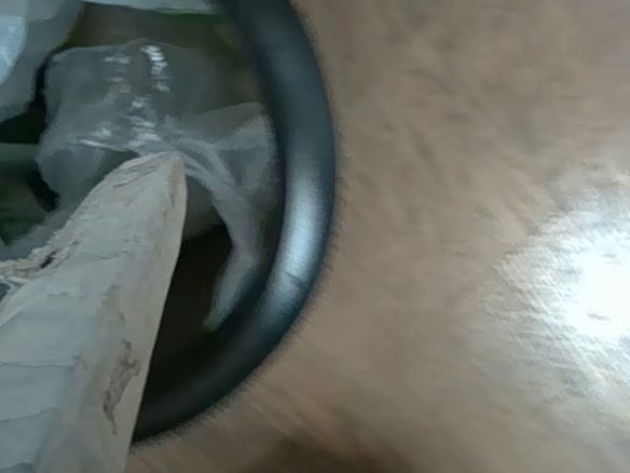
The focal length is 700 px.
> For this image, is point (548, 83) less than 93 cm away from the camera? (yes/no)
yes
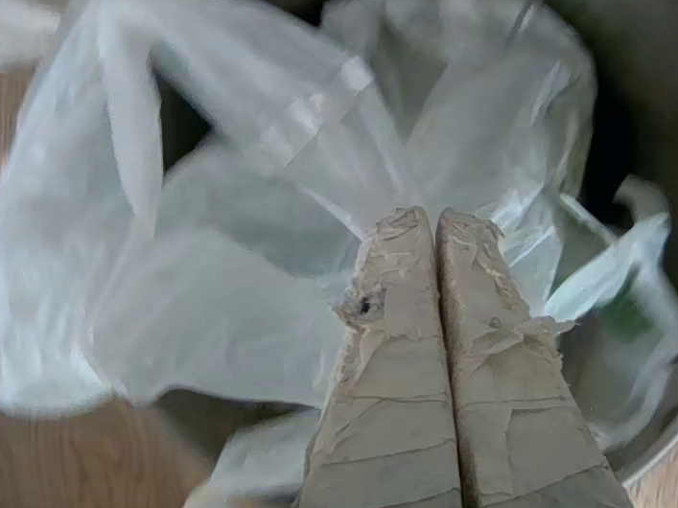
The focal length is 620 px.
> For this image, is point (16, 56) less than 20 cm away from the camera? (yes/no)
no
